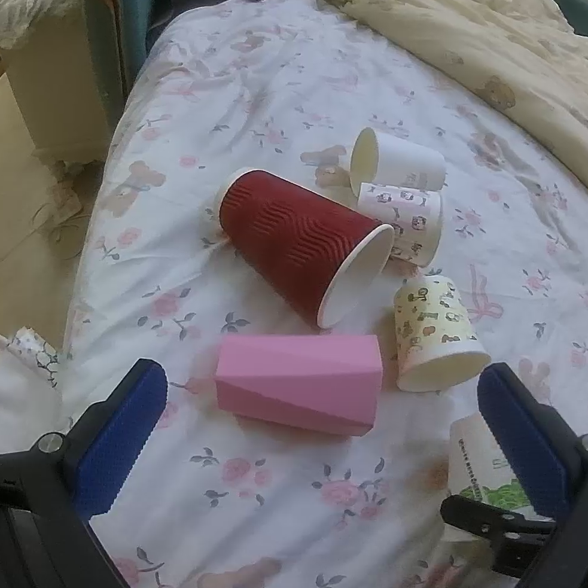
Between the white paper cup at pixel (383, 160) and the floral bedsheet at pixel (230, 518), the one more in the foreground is the floral bedsheet.
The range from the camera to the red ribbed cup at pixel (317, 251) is 23 centimeters.
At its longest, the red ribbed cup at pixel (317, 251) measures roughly 13 centimeters.
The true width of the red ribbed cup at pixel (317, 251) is 8 centimeters.
